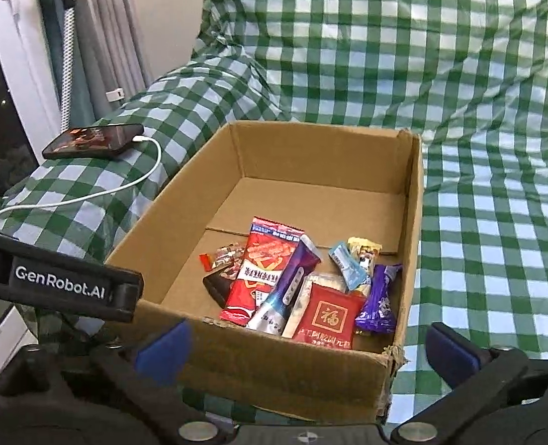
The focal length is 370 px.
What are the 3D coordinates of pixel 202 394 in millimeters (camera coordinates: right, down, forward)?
(-80, 181, 361)

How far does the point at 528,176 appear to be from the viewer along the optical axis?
540mm

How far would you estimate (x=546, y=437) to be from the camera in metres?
0.042

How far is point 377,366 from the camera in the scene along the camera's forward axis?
230 millimetres

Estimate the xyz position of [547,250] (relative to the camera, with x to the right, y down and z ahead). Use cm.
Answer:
(37.9, 3.6, 41.7)

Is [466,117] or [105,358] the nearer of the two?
[105,358]

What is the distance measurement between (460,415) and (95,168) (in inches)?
19.00

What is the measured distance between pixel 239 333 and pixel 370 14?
2.192 ft

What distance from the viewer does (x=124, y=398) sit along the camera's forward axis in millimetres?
69

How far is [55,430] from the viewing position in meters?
0.050

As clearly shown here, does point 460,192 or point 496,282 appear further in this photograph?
point 460,192

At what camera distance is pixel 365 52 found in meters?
0.684

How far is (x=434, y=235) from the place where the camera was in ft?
1.585

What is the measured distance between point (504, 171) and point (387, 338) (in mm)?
428

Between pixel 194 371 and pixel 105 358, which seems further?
pixel 194 371

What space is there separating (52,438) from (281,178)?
0.543 meters

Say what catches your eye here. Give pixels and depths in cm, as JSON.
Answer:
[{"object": "silver-and-purple pack", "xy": [285, 289], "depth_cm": 38.3}, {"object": "square red pouch", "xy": [330, 316], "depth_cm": 32.8}]

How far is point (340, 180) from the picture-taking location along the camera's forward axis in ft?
1.781
